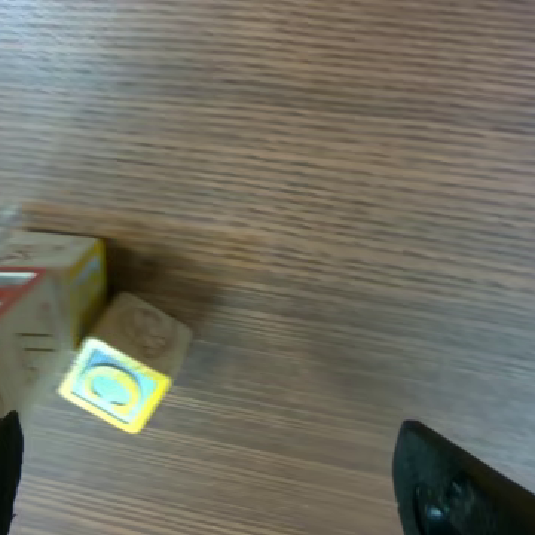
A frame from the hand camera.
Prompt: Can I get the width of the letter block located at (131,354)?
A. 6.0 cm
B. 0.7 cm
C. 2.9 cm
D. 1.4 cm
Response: C.

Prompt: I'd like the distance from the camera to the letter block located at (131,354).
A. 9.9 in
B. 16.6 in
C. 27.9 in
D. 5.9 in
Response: D.

